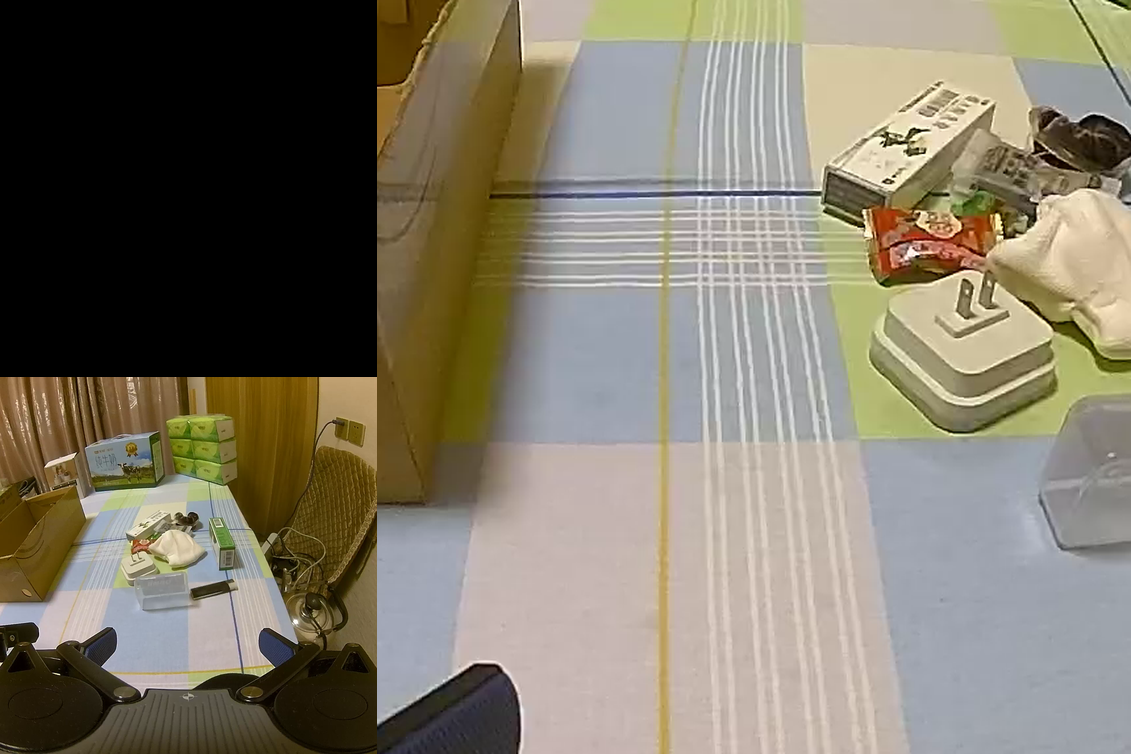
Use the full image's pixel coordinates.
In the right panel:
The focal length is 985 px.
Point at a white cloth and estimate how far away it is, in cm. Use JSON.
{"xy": [1112, 270], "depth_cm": 43.0}
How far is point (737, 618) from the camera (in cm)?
32.8
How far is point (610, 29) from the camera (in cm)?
61.0
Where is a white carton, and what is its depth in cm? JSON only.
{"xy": [908, 138], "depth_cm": 50.2}
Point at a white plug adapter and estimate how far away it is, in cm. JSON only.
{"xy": [961, 362], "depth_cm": 38.7}
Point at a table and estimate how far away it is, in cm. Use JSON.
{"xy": [659, 548], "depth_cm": 34.4}
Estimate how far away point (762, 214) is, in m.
0.489
